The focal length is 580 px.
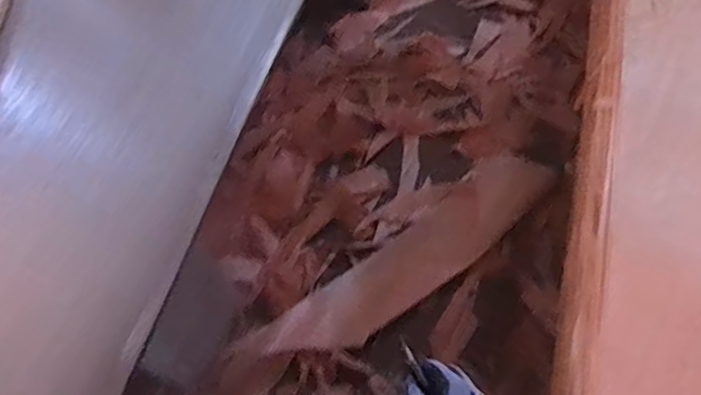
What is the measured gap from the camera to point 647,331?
2.275 ft

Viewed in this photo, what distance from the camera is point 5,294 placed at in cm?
75.0

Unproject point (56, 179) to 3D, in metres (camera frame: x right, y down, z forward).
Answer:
(-0.427, -0.026, 0.838)

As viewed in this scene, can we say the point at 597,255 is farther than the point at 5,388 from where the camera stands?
Yes

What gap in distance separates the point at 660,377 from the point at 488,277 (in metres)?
0.782

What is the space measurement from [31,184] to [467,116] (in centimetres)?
124.1

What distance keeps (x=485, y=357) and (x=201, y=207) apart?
0.868m

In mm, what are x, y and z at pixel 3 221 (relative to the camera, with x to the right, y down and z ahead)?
(-483, 33, 805)

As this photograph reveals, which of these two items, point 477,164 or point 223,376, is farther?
point 477,164

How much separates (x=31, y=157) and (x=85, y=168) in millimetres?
91

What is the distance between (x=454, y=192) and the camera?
64.52 inches

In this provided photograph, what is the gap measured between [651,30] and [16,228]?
104.0cm

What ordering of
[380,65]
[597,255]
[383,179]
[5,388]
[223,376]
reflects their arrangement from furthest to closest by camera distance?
[380,65] > [383,179] > [223,376] > [597,255] > [5,388]

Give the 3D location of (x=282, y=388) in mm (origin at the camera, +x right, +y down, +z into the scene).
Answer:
(-162, 453, 1369)

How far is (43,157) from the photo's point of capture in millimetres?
860

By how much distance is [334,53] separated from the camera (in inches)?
72.93

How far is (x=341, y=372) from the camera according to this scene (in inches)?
53.99

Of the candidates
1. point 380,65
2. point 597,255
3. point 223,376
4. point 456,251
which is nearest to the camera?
point 597,255

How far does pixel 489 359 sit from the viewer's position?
4.536ft

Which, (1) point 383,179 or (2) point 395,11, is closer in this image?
(1) point 383,179

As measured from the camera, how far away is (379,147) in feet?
5.583

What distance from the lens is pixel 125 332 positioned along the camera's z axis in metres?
0.722

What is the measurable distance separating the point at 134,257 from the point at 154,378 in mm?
713
